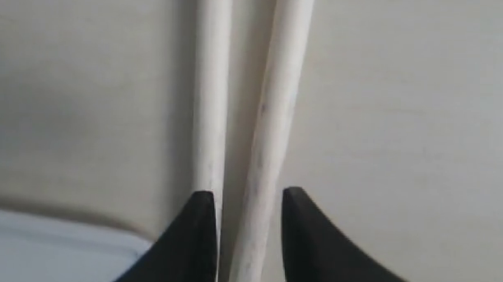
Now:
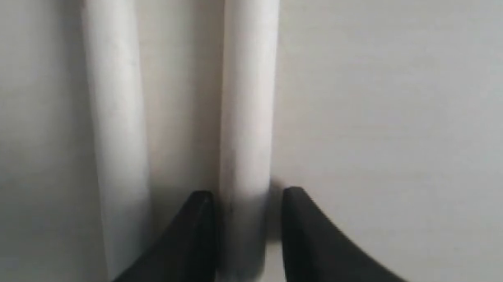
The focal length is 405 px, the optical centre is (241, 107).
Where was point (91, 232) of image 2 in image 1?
[181, 127]
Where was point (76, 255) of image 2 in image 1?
[167, 143]
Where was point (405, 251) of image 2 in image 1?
[405, 170]
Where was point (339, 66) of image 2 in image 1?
[372, 26]
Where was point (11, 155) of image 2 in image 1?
[135, 66]
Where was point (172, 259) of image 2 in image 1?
on the gripper
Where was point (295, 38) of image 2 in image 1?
[343, 2]
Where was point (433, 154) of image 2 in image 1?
[433, 98]
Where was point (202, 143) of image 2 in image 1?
[267, 72]
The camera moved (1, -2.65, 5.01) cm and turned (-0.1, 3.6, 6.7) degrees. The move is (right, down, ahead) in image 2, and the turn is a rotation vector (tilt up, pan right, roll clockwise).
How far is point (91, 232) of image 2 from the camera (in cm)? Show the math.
Match in image 1: (181, 127)
Lens distortion: small
With the camera's turn undone = (181, 127) rotated by (0.1, -3.6, -6.7) degrees = (158, 135)
Disparity in y = 135 - 232 = -97 px
Pixels from centre = 135 - 107 = 28 px
Depth = (focal length * move down - pixels from centre * move ahead) / disparity = (405 * (-2.65) - 28 * 5.01) / (-97) = (-1073.25 - 140.28) / (-97) = -1213.53 / (-97) = 12.5 cm
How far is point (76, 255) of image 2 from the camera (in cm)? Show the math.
Match in image 1: (167, 143)
Lens distortion: small
With the camera's turn undone = (167, 143) rotated by (0.1, -3.6, -6.7) degrees = (145, 153)
Disparity in y = 153 - 255 = -102 px
Pixels from centre = 153 - 107 = 46 px
Depth = (focal length * move down - pixels from centre * move ahead) / disparity = (405 * (-2.65) - 46 * 5.01) / (-102) = (-1073.25 - 230.46) / (-102) = -1303.71 / (-102) = 12.8 cm
